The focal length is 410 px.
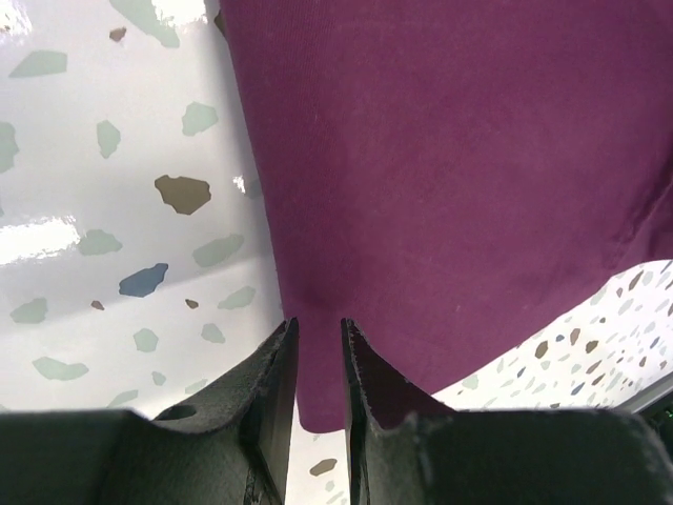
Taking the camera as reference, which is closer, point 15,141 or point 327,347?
point 15,141

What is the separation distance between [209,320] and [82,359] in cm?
5.0

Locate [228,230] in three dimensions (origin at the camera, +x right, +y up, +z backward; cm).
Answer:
(-4.6, 1.0, -16.4)

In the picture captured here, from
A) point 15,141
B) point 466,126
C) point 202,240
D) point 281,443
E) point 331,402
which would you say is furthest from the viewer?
point 331,402

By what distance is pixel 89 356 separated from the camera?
0.16 meters

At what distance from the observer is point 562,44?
0.19 m

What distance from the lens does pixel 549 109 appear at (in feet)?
0.68

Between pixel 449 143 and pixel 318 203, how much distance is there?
70 mm

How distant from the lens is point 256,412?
2.81 inches

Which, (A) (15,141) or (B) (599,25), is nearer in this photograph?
(A) (15,141)

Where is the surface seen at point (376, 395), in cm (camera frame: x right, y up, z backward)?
(0.7, -2.7, -8.1)

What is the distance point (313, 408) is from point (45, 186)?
0.16m

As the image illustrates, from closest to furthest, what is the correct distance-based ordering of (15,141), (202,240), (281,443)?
(281,443) → (15,141) → (202,240)

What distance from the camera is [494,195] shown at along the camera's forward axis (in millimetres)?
218

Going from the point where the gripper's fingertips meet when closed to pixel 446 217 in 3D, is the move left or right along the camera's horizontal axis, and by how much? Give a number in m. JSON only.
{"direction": "right", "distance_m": 0.061}

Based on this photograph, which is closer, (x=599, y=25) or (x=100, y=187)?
(x=100, y=187)

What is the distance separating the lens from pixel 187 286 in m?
0.17

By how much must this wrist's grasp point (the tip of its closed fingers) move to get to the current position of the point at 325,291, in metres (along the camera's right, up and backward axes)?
(0.000, 0.007, -0.045)

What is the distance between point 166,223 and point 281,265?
48 mm

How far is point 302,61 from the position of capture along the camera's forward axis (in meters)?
0.14

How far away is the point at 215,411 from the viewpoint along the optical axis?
71 mm

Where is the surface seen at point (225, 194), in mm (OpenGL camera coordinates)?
(-45, 24, -157)

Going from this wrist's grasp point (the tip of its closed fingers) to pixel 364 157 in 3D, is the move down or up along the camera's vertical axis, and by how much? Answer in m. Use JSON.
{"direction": "up", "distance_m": 0.066}

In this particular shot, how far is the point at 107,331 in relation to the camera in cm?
16.0

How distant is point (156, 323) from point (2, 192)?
0.07 m

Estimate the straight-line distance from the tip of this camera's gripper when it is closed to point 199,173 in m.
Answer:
0.07

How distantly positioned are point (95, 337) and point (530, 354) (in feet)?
0.99
